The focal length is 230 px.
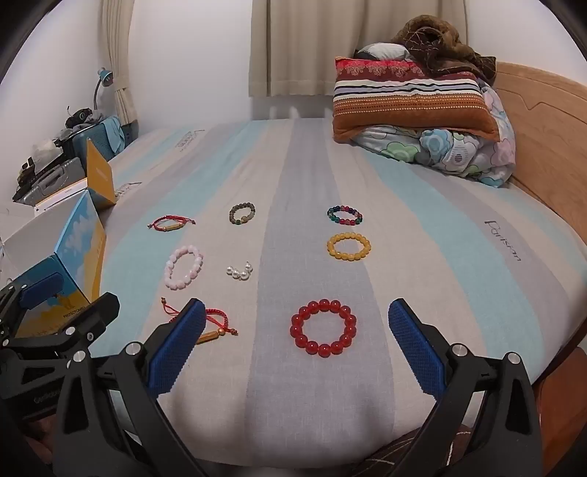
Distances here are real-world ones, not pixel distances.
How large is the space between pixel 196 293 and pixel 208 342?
0.077 meters

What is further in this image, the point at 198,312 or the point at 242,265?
the point at 242,265

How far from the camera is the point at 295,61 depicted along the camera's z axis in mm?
894

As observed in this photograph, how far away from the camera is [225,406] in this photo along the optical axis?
0.538 ft

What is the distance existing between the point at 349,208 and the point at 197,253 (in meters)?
0.291

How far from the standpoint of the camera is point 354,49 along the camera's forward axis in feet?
2.775

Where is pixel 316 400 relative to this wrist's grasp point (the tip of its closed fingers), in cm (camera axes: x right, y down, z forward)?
(1.4, 11.7, 4.7)

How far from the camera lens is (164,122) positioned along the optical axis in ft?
3.638

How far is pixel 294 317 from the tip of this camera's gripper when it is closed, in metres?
0.131

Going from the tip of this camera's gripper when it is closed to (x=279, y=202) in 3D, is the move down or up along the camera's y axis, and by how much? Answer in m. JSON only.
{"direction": "up", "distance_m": 0.113}

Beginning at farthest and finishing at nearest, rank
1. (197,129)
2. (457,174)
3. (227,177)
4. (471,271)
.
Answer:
(197,129) → (457,174) → (227,177) → (471,271)

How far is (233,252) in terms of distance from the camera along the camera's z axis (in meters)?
0.337

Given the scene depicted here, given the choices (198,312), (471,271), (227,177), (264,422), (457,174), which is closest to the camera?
(198,312)

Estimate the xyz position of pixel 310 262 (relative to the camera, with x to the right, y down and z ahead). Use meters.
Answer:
(0.016, 0.033, 0.323)

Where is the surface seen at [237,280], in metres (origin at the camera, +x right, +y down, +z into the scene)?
(-0.084, 0.055, 0.294)

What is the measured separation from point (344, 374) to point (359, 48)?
1354 mm

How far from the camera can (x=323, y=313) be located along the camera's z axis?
25.6 cm

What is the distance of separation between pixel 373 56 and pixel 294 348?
3.645ft

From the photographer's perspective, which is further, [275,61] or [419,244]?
[275,61]

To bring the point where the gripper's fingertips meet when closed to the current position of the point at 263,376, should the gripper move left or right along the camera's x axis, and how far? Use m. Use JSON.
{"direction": "left", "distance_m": 0.037}

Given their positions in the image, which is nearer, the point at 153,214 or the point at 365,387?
the point at 365,387

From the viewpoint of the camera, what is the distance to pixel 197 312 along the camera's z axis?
0.312 feet

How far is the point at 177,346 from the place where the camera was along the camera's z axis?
0.241ft

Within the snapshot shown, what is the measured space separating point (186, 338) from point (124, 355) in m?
0.031

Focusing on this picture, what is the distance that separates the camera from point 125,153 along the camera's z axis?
34.40 inches

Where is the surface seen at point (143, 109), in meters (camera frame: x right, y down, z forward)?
(-1.017, -0.842, 1.028)

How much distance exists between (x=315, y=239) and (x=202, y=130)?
1.048 meters
